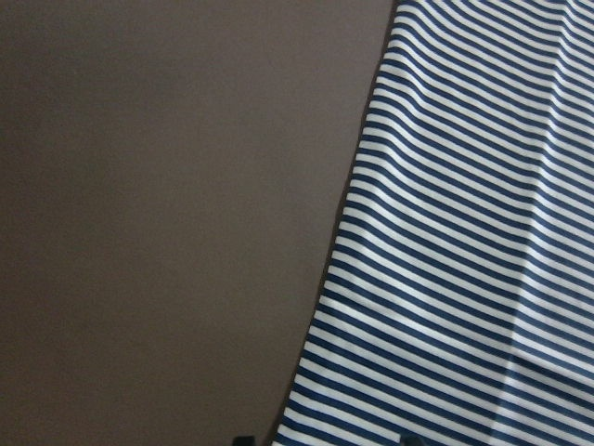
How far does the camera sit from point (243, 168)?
17.9cm

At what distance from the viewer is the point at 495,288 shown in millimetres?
194

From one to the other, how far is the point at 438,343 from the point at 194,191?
12.0 cm

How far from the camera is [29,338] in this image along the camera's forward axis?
157 mm

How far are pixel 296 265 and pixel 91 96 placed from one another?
0.11 m

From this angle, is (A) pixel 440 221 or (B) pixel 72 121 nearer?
(B) pixel 72 121

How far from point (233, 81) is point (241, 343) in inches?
4.27

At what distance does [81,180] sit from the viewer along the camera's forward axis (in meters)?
0.17

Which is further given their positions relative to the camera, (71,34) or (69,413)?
(71,34)

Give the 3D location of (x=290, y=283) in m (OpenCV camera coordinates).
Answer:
(-0.003, 0.024, 0.174)

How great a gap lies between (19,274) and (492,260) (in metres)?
0.20

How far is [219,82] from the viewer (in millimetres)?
183

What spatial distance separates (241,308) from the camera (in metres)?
0.17

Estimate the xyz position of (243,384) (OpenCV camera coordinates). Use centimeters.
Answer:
(-2.1, 6.1, 16.5)

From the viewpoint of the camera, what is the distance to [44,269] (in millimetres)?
162

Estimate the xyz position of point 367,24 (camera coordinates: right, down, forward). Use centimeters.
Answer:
(3.2, -9.2, 19.9)

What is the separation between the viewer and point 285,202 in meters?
0.18

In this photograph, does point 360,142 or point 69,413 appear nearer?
point 69,413

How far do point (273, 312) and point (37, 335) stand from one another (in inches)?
3.43

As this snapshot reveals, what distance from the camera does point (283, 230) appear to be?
0.18m

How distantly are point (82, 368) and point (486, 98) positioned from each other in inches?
8.30
